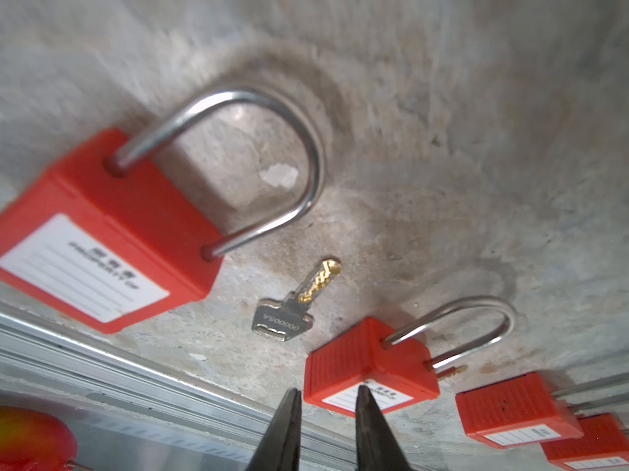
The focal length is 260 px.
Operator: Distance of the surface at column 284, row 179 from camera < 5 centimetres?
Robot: no
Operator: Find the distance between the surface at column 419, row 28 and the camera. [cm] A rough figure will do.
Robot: about 5 centimetres
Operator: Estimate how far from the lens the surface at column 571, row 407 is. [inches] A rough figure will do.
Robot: about 6 inches
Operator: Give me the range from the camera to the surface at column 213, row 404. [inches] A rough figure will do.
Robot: about 7 inches
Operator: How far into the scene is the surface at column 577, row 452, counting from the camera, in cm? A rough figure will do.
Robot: about 16 centimetres
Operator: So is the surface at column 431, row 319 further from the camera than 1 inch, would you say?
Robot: yes
